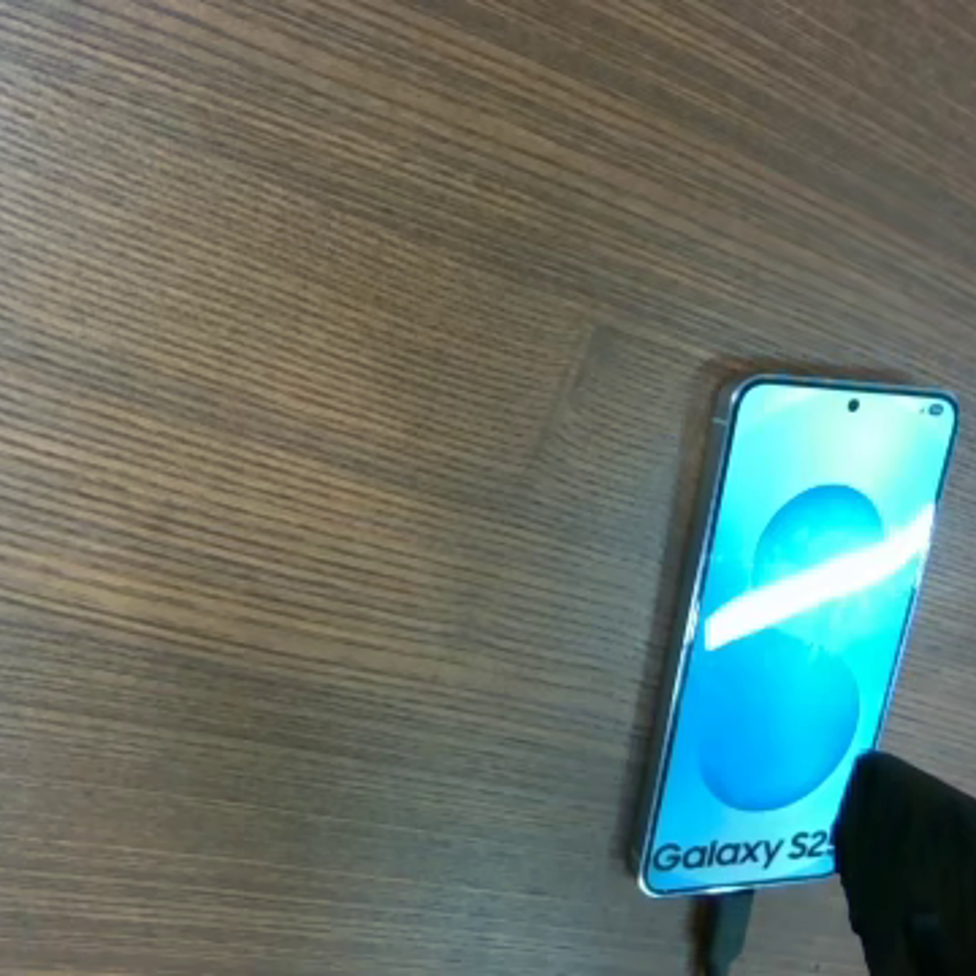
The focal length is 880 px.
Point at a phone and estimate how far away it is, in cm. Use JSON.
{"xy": [836, 445], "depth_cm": 22.2}
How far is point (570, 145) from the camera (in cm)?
19.2
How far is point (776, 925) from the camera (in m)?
0.27
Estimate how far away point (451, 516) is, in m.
0.21
